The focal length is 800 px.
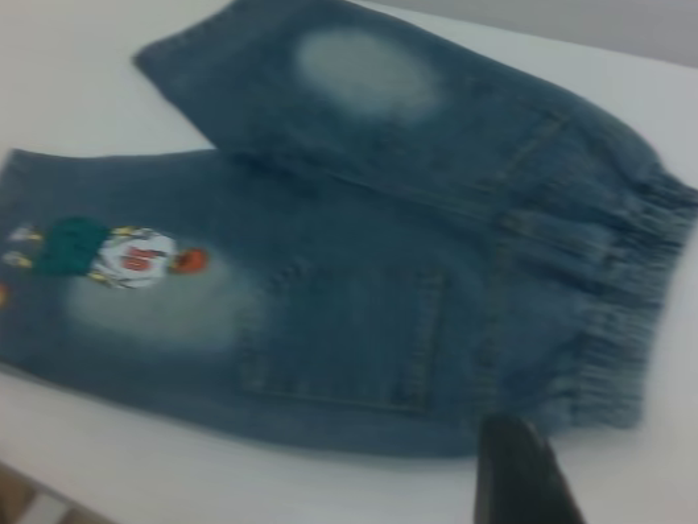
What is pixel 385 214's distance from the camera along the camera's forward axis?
59.0 cm

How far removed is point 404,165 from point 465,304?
0.137 meters

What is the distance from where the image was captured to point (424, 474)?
1.553ft

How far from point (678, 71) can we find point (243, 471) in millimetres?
504

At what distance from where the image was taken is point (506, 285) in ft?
1.766

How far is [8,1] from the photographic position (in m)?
0.850

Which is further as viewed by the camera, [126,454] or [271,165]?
[271,165]

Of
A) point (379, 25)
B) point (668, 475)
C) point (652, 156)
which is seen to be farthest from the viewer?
point (379, 25)

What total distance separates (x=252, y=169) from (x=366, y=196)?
0.326ft

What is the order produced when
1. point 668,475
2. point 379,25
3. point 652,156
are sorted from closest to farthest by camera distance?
point 668,475 < point 652,156 < point 379,25

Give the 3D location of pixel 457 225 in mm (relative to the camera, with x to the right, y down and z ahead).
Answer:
(78, -27, 580)

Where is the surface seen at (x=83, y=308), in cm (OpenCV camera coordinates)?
(-18.6, 3.2, 56.0)

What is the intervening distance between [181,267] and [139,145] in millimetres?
161

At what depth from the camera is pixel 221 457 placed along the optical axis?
1.599 feet

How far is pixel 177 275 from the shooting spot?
1.867ft

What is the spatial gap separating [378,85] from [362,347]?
11.55 inches

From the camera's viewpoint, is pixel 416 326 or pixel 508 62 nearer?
pixel 416 326

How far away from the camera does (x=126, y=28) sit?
80.4 centimetres

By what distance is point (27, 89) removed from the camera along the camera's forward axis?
745 millimetres

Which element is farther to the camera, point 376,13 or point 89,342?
point 376,13

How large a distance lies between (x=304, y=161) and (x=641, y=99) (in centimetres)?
29.1

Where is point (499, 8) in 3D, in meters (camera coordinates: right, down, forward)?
(0.151, -0.256, 0.818)

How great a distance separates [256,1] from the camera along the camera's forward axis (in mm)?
816
